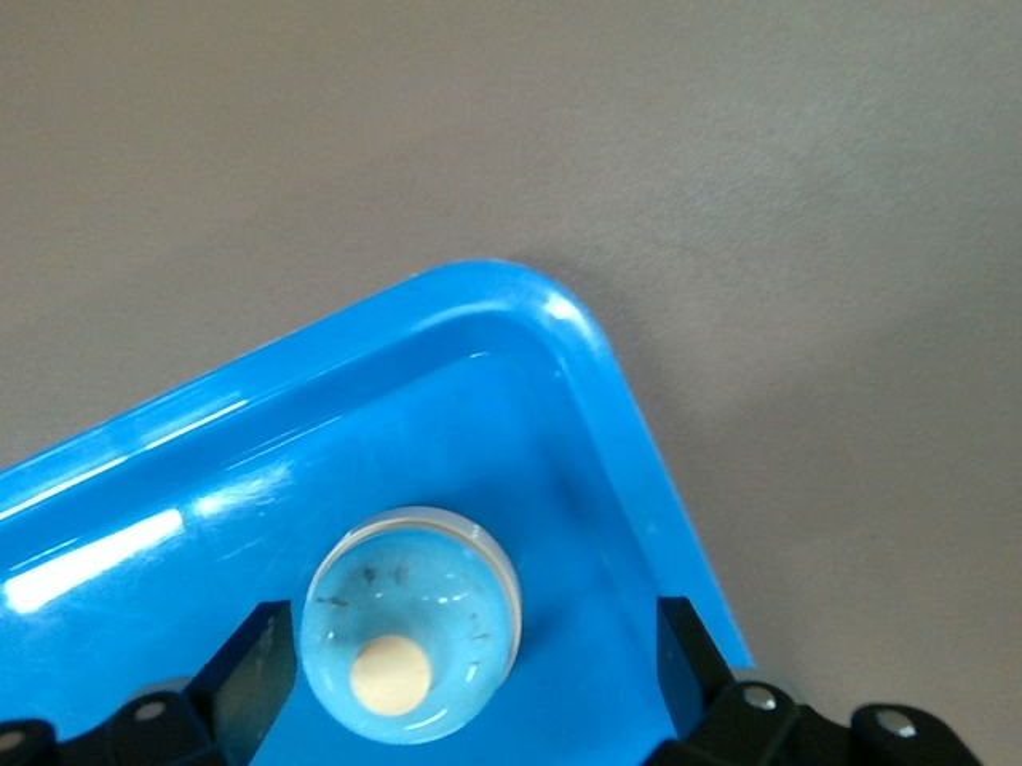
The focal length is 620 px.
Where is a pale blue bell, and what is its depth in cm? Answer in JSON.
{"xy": [411, 626], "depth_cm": 15.6}
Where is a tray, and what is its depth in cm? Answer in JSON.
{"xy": [194, 463], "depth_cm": 17.9}
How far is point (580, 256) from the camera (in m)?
0.191
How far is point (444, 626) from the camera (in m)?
0.158
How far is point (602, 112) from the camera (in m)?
0.190
